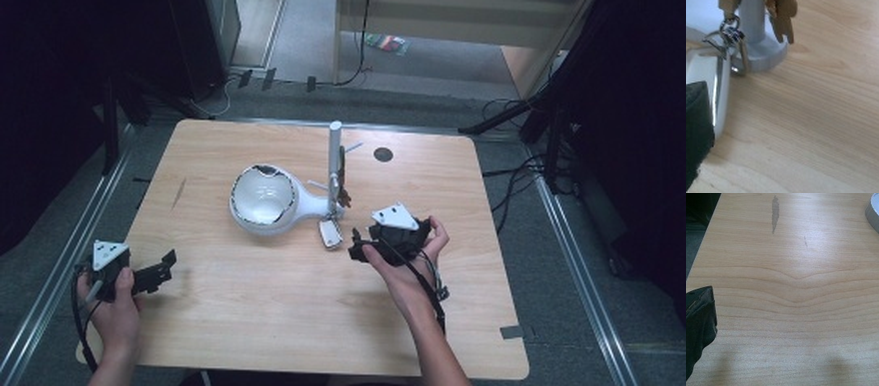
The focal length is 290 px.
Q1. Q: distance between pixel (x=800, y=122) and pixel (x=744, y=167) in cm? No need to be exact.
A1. About 5cm

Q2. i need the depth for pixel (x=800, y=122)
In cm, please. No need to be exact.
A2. About 21cm

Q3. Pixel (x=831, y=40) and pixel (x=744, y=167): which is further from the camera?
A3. Pixel (x=831, y=40)

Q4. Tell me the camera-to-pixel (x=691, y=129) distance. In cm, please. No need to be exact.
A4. About 8cm

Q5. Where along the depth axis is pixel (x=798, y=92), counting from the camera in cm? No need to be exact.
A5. About 22cm

